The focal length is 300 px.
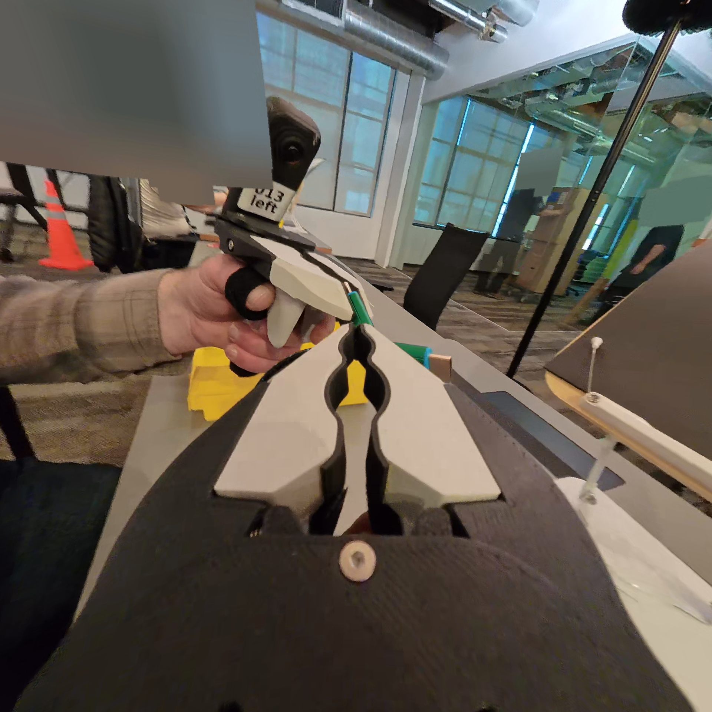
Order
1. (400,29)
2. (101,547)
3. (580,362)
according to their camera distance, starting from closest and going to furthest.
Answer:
(101,547) → (580,362) → (400,29)

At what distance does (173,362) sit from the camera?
310 mm

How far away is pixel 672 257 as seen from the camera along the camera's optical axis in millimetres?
3082

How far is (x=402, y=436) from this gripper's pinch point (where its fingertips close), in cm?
8.4

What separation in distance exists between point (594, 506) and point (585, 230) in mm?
4003

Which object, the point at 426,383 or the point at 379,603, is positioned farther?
the point at 426,383

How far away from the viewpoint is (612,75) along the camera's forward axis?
337.1 cm

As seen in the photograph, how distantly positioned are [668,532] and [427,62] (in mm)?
5357

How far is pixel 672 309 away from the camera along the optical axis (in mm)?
347

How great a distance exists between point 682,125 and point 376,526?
17.928ft

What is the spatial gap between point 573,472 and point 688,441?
238mm

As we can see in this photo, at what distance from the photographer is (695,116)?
3.218 m

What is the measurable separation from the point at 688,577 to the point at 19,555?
2.292 feet

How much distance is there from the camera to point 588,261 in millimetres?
3762

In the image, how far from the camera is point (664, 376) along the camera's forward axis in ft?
1.016

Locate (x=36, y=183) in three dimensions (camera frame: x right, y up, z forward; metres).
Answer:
(-3.489, 1.883, 3.266)

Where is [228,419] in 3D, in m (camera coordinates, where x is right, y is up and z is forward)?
(-0.035, -0.017, 0.082)

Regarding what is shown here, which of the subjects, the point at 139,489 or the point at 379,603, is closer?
the point at 379,603

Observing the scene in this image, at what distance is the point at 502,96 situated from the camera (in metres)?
4.201

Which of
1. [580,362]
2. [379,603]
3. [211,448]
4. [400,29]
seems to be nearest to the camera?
[379,603]

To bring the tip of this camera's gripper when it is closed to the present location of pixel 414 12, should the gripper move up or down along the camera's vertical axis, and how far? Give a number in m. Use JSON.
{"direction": "up", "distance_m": 4.309}

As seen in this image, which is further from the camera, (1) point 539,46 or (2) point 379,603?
(1) point 539,46

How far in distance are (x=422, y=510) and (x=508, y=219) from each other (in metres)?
5.943

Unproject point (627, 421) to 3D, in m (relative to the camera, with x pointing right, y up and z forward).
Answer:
(0.262, -0.064, 0.289)

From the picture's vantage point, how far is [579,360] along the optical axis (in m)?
0.365

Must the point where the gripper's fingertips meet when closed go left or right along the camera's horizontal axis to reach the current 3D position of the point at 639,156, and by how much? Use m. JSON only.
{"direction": "right", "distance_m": 3.556}

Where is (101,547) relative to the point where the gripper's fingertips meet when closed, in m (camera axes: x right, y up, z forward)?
(-0.236, -0.192, 0.123)
